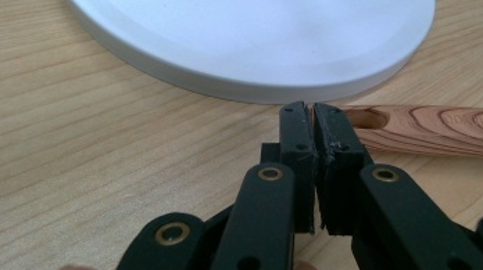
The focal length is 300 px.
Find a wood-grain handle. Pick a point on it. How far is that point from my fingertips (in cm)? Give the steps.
Where the fingertips would meet: pixel (306, 140), depth: about 11.2 cm
Wood-grain handle: pixel (439, 130), depth: about 11.8 cm
Forward = object depth - fingertip depth = 11.8 - 11.2 = 0.6 cm
Right of the fingertips: about 5.3 cm
Down from the fingertips: about -0.3 cm
Distance = sqrt(forward^2 + right^2 + down^2) = sqrt(0.6^2 + 5.3^2 + (-0.3)^2) = 5.3 cm
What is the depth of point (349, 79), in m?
0.126
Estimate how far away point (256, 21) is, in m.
0.136
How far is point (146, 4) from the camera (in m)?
0.128
